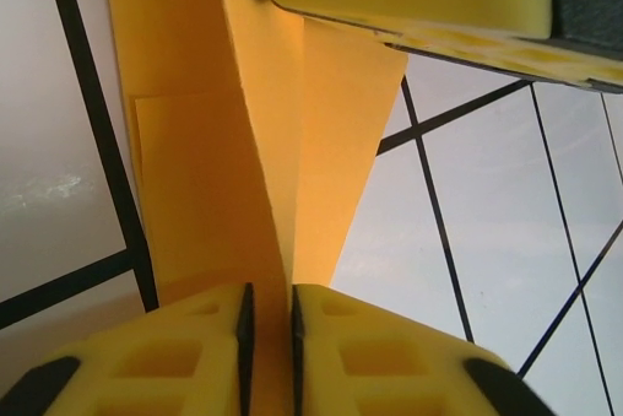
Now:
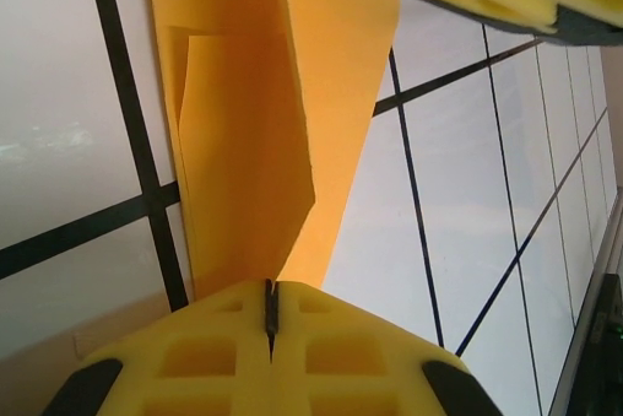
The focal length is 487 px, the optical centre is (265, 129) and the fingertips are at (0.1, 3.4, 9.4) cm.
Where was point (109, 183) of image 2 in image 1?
[91, 238]
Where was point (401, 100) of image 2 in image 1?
[419, 131]
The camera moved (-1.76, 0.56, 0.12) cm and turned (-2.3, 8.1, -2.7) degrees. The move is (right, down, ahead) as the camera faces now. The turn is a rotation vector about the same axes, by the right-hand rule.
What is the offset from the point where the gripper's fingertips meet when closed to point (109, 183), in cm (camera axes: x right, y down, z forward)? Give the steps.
In image 1: (91, 238)
Lens distortion: small
With the camera's turn undone = (91, 238) rotated by (2.3, -8.1, 2.7) degrees = (6, 214)
Shift in x = 6 − 109 = -103 px
Pixels from centre = 6 − 265 = -259 px
Depth = (focal length × move right − pixels from centre × move ahead) / shift = (487 × (-1.76) − (-259) × 0.12) / (-103) = (-857.12 − (-31.08)) / (-103) = -826.04 / (-103) = 8.0 cm
Right of the camera = (x − centre x) × depth / focal length = (109 − 265) × 8.0 / 487 = -2.6 cm
Down from the camera = (y − centre y) × depth / focal length = (183 − 129) × 8.0 / 487 = 0.9 cm
From the fingertips = (right, down, depth) − fingertips = (-2.6, 0.9, 8.0) − (0.1, 3.4, 9.4) = (-2.7, -2.5, -1.4) cm
Between the fingers? no
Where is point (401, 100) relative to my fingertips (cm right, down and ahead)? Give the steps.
In image 1: (419, 131)
Lens distortion: small
With the camera's turn undone = (419, 131) rotated by (2.3, -8.1, 2.7) degrees = (346, 117)
Shift in x = 346 − 401 = -55 px
Pixels from centre = 346 − 265 = 81 px
Depth = (focal length × move right − pixels from centre × move ahead) / shift = (487 × (-1.76) − 81 × 0.12) / (-55) = (-857.12 − 9.72) / (-55) = -866.84 / (-55) = 15.8 cm
Right of the camera = (x − centre x) × depth / focal length = (401 − 265) × 15.8 / 487 = 4.4 cm
Down from the camera = (y − centre y) × depth / focal length = (100 − 129) × 15.8 / 487 = -0.9 cm
From the fingertips = (right, down, depth) − fingertips = (4.4, -0.9, 15.8) − (0.1, 3.4, 9.4) = (4.3, -4.3, 6.4) cm
Between the fingers? no
